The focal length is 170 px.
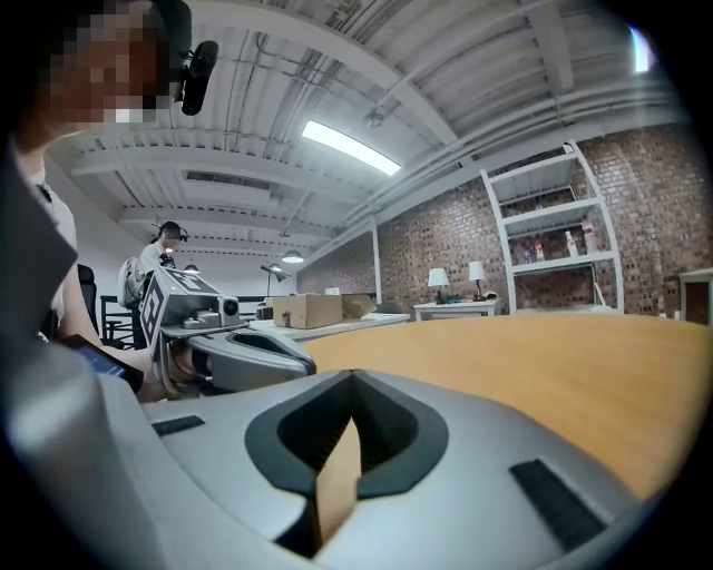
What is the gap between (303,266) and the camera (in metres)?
5.524

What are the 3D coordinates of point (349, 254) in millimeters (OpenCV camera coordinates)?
(-139, -616, 3826)

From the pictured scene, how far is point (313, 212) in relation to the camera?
3398 mm

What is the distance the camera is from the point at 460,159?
63.65 inches

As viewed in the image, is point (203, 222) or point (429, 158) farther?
point (203, 222)

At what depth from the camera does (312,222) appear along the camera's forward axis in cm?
387.9

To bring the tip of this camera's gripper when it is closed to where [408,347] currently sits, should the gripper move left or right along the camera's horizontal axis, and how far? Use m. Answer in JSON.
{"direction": "right", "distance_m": 0.130}

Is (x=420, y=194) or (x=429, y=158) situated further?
(x=420, y=194)

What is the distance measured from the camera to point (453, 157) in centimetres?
157.5

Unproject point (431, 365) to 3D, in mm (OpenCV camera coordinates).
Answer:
(131, 145, 255)

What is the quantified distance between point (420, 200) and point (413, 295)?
1480 mm

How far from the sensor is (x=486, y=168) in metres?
1.542

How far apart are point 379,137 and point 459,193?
126.1cm

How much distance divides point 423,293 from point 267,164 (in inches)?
111.87

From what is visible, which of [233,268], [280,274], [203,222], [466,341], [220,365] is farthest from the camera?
[233,268]

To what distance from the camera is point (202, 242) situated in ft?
11.948

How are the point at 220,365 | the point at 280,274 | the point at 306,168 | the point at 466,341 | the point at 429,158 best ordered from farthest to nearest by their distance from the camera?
the point at 306,168, the point at 429,158, the point at 280,274, the point at 466,341, the point at 220,365

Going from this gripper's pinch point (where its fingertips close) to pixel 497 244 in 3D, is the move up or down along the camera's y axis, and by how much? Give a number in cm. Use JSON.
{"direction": "up", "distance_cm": 47.3}

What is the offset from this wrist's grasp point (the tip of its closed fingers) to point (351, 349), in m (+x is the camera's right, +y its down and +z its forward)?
(-0.002, 0.111, 0.280)

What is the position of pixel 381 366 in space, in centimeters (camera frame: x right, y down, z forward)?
(4.6, 15.0, 27.2)

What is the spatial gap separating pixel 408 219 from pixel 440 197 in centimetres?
62.2

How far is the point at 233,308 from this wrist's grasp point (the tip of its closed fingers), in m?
0.130

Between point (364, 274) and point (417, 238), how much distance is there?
1329 mm

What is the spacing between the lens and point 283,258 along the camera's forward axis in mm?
3371

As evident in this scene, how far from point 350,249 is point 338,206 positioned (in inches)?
39.25

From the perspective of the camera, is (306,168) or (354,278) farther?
(354,278)

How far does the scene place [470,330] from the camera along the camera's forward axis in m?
0.449
